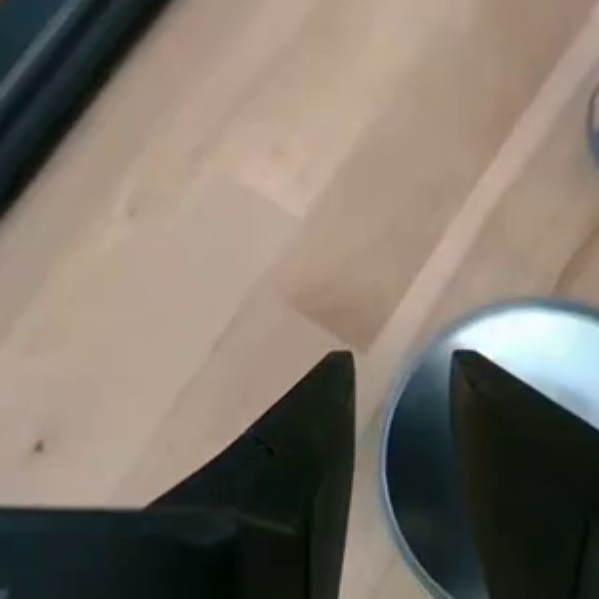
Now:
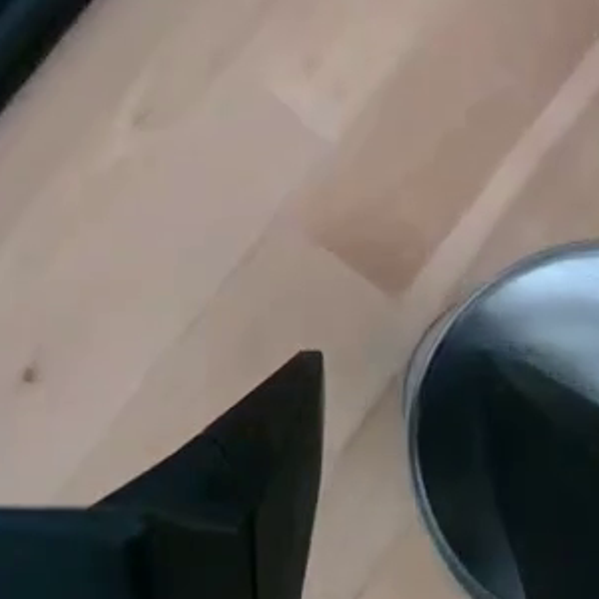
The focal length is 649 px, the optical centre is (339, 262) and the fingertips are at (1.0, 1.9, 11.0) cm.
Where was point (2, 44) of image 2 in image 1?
[7, 156]
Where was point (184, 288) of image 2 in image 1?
[177, 356]
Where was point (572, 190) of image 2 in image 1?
[510, 246]
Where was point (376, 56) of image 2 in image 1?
[334, 143]
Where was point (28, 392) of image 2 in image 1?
[40, 461]
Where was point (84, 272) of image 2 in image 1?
[87, 349]
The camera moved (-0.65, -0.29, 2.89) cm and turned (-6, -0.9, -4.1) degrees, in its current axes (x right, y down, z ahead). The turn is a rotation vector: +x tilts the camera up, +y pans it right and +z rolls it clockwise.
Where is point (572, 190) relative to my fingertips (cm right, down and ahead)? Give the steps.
In image 1: (510, 246)
Lens distortion: small
Without the rotation = (510, 246) rotated by (6, 0.9, 4.1) degrees = (525, 190)
Shift in x = 525 - 572 = -47 px
Pixels from centre = 525 - 339 = 186 px
Depth = (focal length * move right - pixels from centre * move ahead) / shift = (649 * (-0.65) - 186 * 2.89) / (-47) = (-421.85 - 537.54) / (-47) = -959.39 / (-47) = 20.4 cm
Right of the camera = (x - centre x) * depth / focal length = (572 - 339) * 20.4 / 649 = 7.3 cm
Down from the camera = (y - centre y) * depth / focal length = (190 - 262) * 20.4 / 649 = -2.3 cm
Offset = (right, down, depth) - fingertips = (7.3, -2.3, 20.4) - (1.0, 1.9, 11.0) = (6.3, -4.2, 9.4) cm
Between the fingers? no
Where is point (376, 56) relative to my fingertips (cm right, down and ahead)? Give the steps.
In image 1: (334, 143)
Lens distortion: small
Without the rotation = (334, 143) rotated by (6, 0.9, 4.1) degrees = (355, 71)
Shift in x = 355 - 376 = -21 px
Pixels from centre = 355 - 339 = 16 px
Depth = (focal length * move right - pixels from centre * move ahead) / shift = (649 * (-0.65) - 16 * 2.89) / (-21) = (-421.85 - 46.24) / (-21) = -468.09 / (-21) = 22.3 cm
Right of the camera = (x - centre x) * depth / focal length = (376 - 339) * 22.3 / 649 = 1.3 cm
Down from the camera = (y - centre y) * depth / focal length = (56 - 262) * 22.3 / 649 = -7.1 cm
Offset = (right, down, depth) - fingertips = (1.3, -7.1, 22.3) - (1.0, 1.9, 11.0) = (0.3, -9.0, 11.3) cm
Between the fingers? no
